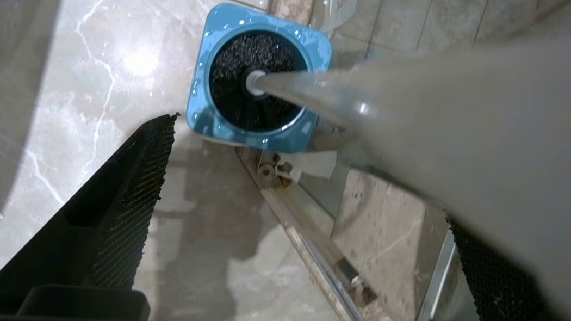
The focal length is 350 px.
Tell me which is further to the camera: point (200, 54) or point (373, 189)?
point (200, 54)

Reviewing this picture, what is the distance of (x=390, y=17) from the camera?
453 millimetres

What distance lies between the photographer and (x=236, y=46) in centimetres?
26.3

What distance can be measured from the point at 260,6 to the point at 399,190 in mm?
333

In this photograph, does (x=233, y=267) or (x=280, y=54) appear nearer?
(x=280, y=54)

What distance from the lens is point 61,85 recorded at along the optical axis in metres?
0.382

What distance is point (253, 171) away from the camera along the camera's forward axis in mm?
428

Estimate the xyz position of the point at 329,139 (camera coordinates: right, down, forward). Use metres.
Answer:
(0.033, -0.016, 0.271)

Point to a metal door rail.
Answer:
(310, 247)

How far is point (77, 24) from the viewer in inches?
14.73

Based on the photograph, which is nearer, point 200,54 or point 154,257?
point 200,54

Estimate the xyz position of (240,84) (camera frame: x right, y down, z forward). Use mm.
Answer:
(-36, -60, 274)

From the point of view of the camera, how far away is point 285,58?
27.5 centimetres

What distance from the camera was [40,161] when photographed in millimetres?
393

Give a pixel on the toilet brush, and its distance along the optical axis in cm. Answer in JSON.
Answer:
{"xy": [267, 81], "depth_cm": 25.5}

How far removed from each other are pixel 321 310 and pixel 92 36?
0.483m

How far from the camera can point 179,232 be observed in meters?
0.455

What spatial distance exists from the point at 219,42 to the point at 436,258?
20.1 cm
